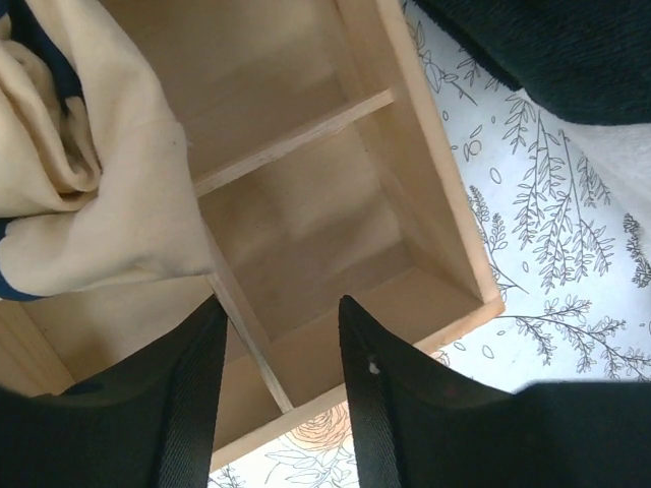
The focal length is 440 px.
Are the camera and the cream cloth near x=41, y=151 separated by more than 20 cm?

No

What's the range from the camera to the spot at x=368, y=170, in cm? Roughly is fine. Number only.

18

Determine the distance from the cream cloth near x=41, y=151 to the wooden organizer box near x=442, y=173. Measure in cm. Roughly is fine. Number only.

11

